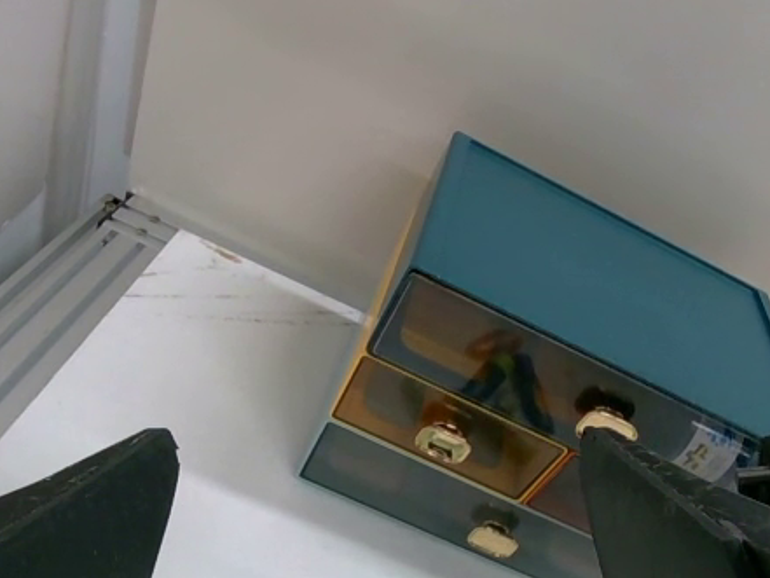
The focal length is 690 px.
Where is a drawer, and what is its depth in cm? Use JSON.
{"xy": [391, 405], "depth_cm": 48.8}
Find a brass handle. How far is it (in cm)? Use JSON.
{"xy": [439, 440], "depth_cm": 48.6}
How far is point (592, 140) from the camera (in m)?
0.625
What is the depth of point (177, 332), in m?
0.620
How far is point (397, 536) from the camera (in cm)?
56.4
